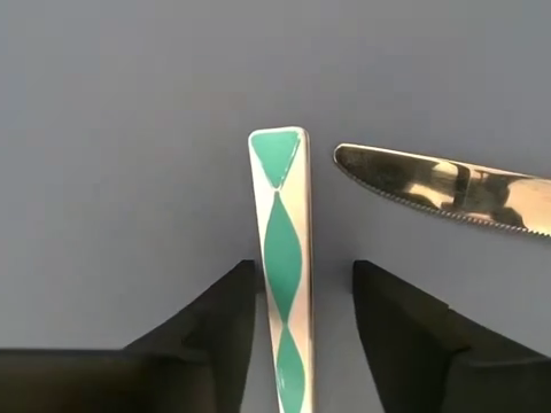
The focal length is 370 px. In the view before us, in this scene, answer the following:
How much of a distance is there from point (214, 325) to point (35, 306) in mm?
78

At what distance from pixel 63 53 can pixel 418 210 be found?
0.360ft

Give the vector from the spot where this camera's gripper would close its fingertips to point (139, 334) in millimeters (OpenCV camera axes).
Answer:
(-50, 19, 2)

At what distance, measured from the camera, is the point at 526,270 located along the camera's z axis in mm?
108

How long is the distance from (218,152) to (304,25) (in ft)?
0.137

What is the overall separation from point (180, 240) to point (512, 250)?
9.6 centimetres

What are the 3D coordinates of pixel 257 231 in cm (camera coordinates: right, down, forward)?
(-0.5, 0.7, 10.8)

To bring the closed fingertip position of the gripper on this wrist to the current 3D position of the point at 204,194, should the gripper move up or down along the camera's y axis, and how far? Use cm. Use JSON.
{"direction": "up", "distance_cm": 2.4}

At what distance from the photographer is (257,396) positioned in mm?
113

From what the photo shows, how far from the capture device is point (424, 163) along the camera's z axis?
103mm

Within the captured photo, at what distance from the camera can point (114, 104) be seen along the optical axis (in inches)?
4.11

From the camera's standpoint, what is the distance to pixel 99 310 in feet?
0.364

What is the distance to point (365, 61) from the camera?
10.3cm

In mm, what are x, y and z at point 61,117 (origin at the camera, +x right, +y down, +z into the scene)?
(-61, -26, 105)

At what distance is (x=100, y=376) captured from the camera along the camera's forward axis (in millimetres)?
35

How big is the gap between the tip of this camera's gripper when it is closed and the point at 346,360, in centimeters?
3.0

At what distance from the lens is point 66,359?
35 millimetres

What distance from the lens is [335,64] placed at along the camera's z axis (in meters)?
0.103

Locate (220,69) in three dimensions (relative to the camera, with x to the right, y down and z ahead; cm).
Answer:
(-1.5, -3.8, 10.3)

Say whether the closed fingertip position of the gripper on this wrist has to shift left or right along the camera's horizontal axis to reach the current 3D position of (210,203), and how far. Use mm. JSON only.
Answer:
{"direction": "left", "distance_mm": 27}

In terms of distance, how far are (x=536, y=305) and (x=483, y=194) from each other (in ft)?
0.125

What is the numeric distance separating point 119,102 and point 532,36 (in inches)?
4.53
